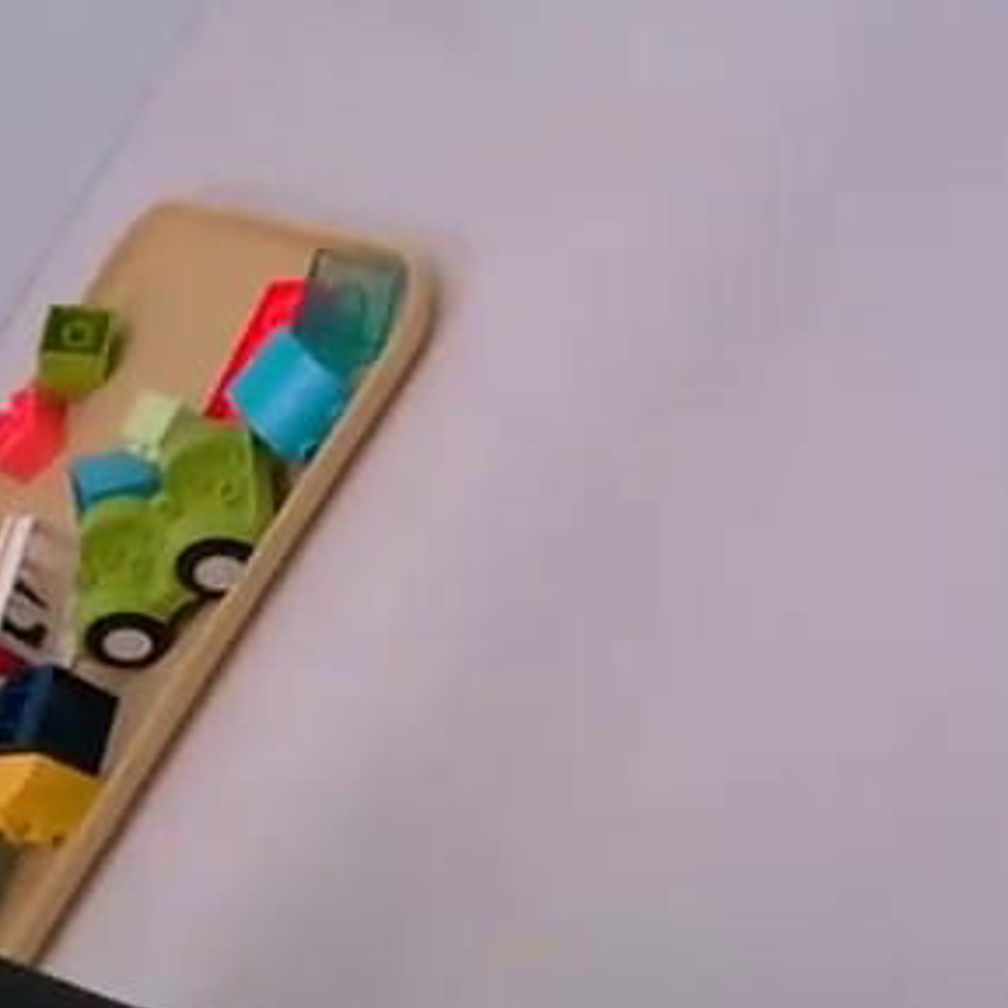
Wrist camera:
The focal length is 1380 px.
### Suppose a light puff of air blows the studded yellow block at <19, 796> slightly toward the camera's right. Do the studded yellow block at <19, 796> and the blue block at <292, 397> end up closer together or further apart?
closer together

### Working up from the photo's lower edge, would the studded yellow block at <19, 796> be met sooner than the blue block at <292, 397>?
yes

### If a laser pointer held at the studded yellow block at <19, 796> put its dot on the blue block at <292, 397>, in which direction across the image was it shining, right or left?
right

